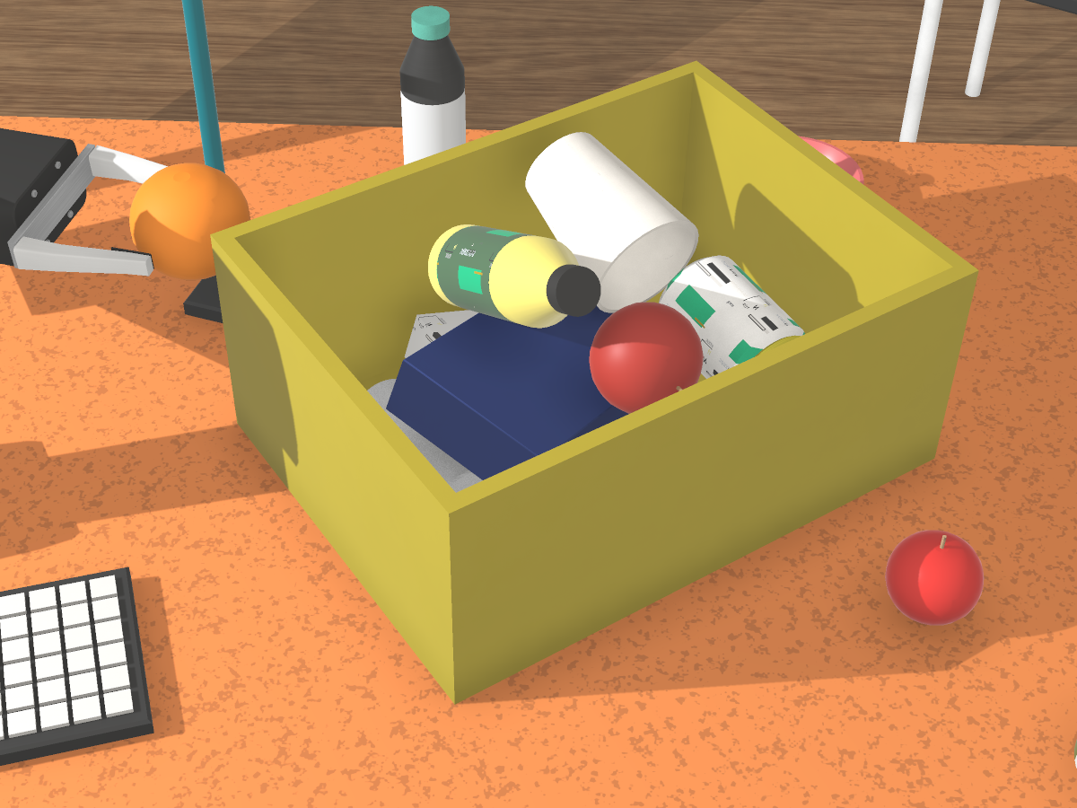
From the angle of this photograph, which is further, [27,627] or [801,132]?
[801,132]

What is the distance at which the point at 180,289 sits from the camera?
1364 millimetres

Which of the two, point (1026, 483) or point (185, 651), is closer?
point (185, 651)

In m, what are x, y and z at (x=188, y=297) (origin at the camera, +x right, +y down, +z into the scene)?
(-0.269, -0.082, 1.335)

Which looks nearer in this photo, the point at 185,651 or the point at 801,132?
the point at 185,651

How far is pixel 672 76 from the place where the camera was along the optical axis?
4.220ft

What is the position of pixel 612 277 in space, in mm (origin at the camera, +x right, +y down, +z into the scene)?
(52, -89, 1220)

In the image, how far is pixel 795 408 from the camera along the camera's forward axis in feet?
3.59

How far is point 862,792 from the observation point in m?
1.03

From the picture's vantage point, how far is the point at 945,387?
1.19 m

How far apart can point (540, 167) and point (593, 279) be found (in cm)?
19.4

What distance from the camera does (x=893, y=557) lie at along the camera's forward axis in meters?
1.11

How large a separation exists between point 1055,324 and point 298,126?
2.187ft

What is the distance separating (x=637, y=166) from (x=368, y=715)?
483 mm

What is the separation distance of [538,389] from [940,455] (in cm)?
31.5

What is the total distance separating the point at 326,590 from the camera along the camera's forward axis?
3.733 ft

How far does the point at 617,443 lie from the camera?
1007mm
